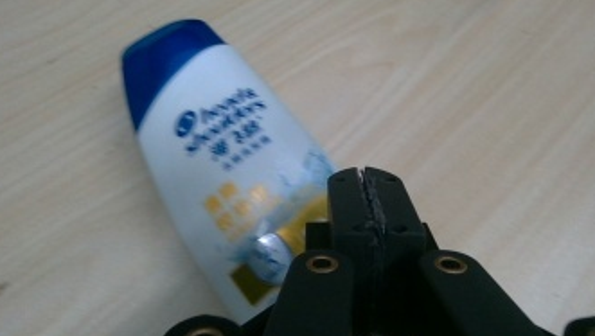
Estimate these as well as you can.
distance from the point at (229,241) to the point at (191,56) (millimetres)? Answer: 73 mm
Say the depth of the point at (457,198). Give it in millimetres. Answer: 171 mm
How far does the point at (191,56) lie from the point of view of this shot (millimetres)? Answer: 153 mm
